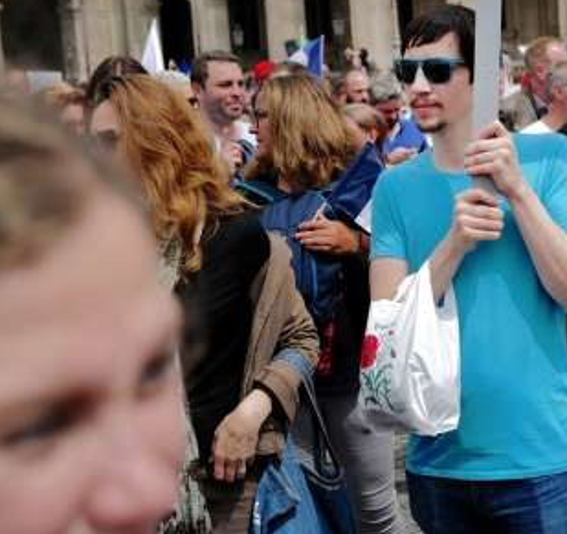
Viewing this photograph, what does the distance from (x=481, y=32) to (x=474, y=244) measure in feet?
1.57

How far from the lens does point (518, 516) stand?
92.4 inches

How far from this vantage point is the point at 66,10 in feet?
106

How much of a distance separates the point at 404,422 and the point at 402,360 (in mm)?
144

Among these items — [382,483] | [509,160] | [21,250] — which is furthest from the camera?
[382,483]

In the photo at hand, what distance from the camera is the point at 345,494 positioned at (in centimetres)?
256

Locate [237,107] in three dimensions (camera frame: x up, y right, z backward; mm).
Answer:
(737, -212, -4578)

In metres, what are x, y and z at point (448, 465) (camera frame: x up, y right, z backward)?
(-0.46, 0.38, -2.38)

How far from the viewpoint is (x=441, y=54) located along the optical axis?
2.46m

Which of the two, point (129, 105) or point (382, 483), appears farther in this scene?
point (382, 483)

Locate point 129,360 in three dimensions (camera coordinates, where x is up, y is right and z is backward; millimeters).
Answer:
(-58, -97, -632)

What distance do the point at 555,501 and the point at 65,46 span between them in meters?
32.6

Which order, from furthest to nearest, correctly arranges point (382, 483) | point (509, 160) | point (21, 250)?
point (382, 483) → point (509, 160) → point (21, 250)

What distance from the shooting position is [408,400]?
7.22ft

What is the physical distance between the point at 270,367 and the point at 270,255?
0.28 m

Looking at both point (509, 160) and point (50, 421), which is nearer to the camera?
point (50, 421)

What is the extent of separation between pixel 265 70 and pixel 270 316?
4279mm

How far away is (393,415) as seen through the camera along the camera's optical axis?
226 cm

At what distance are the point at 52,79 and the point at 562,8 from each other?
64.3 ft

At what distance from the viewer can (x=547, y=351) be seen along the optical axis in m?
2.39

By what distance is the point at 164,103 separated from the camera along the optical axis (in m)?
2.36

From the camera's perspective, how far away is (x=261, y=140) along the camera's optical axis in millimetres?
3415

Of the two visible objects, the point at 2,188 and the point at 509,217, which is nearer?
the point at 2,188
